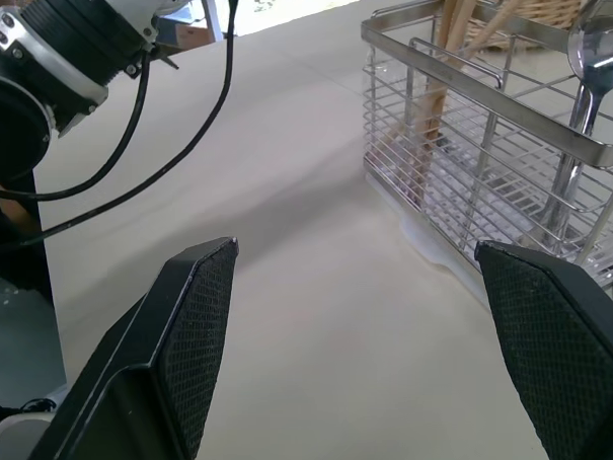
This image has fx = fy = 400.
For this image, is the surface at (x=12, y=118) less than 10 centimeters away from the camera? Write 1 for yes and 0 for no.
0
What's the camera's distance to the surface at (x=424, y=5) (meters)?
0.303 meters or so.
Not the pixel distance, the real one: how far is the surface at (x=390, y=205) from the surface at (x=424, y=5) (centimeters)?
I get 16.0 centimeters.
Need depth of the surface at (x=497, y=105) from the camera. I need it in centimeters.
Roughly 20.9 centimeters.
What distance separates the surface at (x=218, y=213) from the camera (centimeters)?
The depth is 37.1 centimeters.
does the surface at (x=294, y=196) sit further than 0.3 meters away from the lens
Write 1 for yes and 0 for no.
1
